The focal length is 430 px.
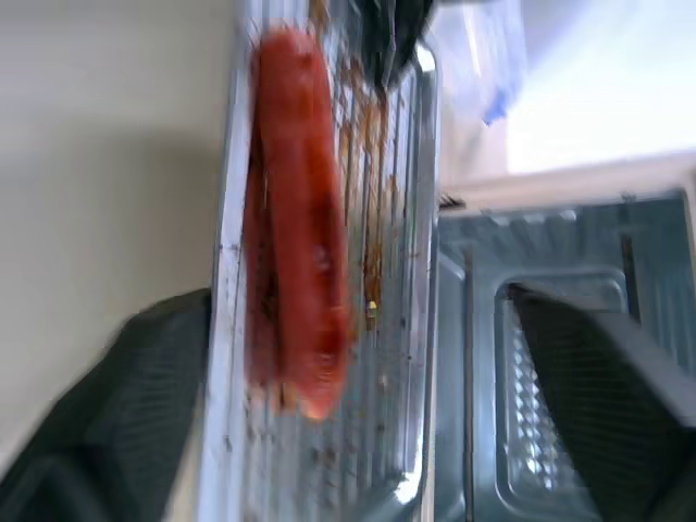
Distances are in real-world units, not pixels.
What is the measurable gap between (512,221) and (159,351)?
0.991 feet

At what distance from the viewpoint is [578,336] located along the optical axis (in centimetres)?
7.3

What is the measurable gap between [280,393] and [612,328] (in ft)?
0.273

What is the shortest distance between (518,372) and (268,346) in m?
0.359

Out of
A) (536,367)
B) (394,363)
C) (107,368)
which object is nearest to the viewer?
(107,368)

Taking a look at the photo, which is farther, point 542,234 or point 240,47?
point 542,234

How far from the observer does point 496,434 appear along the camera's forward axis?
0.405 metres

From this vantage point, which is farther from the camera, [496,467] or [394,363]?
[496,467]

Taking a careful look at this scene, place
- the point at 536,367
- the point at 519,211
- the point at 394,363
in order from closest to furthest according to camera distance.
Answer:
the point at 536,367, the point at 394,363, the point at 519,211

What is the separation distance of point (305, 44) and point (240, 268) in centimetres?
5.8

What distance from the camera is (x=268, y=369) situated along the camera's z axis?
11.2cm

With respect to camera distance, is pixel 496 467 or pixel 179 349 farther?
pixel 496 467

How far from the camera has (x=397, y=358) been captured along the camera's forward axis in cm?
20.3

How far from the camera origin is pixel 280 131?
0.340ft

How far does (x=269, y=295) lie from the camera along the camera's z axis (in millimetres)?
109

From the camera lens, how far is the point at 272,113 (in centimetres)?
10.4

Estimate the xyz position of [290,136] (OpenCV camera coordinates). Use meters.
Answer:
(-0.013, -0.030, 0.104)

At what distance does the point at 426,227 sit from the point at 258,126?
136mm

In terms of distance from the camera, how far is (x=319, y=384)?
11.3 cm

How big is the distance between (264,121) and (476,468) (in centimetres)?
40.5

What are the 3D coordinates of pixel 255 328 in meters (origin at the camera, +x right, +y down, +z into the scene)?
(-0.022, 0.017, 0.107)

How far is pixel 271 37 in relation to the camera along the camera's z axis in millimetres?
106

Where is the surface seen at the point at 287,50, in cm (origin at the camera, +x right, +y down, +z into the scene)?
(-1.3, -5.1, 10.4)
